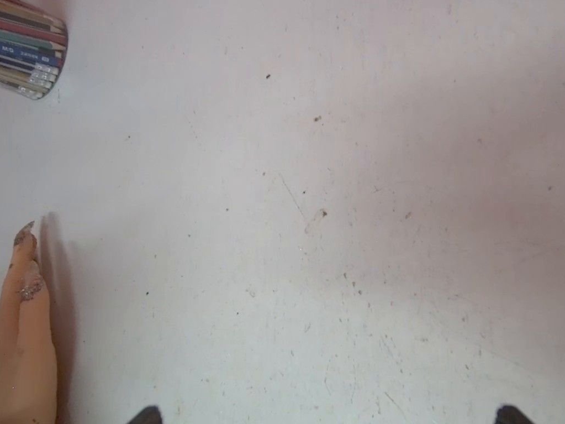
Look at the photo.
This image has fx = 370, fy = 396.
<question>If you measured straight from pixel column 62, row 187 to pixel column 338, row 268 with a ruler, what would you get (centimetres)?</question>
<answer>The distance is about 29.3 centimetres.</answer>
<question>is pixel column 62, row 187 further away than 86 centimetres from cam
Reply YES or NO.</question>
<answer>NO.</answer>
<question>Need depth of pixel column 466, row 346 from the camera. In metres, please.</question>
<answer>The depth is 0.149 metres.</answer>
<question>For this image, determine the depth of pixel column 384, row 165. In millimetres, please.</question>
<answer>It's about 186 millimetres away.</answer>
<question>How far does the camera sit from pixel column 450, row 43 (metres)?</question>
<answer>It's roughly 0.175 metres from the lens.</answer>
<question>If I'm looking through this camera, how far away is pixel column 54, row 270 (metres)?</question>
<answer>About 0.357 metres from the camera.</answer>
